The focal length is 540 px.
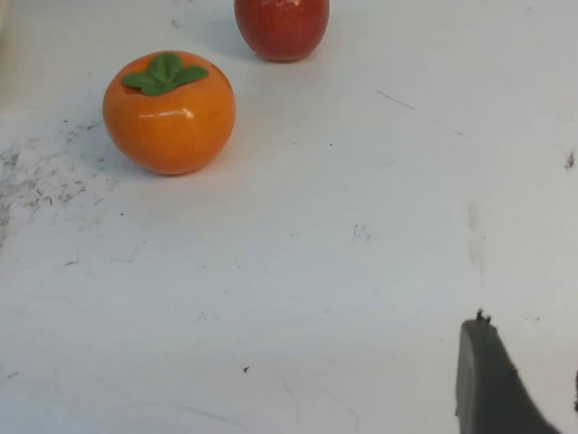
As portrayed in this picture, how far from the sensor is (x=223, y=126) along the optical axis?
35.4cm

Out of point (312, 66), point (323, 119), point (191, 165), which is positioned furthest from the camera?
point (312, 66)

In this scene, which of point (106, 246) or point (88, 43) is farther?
point (88, 43)

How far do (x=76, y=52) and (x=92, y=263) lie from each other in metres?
0.291

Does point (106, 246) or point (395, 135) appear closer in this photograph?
point (106, 246)

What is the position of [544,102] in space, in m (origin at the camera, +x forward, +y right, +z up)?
(0.407, 0.194, 0.087)

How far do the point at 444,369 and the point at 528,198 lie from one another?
0.139 meters

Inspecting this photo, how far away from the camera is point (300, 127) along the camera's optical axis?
0.408 meters

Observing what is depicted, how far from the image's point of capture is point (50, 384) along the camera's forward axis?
25.9 cm

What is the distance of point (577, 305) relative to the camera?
26.4 centimetres

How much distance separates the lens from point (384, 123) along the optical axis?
40.3cm

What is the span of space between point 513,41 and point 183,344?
0.401m

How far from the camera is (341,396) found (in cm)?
23.9

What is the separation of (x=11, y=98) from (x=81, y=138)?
0.101 metres

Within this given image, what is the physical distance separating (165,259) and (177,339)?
58 millimetres

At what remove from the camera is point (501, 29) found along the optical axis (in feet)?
1.668

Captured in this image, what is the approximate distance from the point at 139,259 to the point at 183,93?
10.4cm

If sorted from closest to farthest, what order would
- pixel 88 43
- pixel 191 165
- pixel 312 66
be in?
pixel 191 165 → pixel 312 66 → pixel 88 43

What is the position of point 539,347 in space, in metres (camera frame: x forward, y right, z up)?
(0.248, 0.117, -0.061)

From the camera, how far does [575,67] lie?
17.49 inches

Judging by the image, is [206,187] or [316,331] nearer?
[316,331]

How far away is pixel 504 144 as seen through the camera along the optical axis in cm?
37.2

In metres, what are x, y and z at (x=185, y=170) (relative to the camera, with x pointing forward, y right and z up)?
(0.360, -0.067, 0.030)
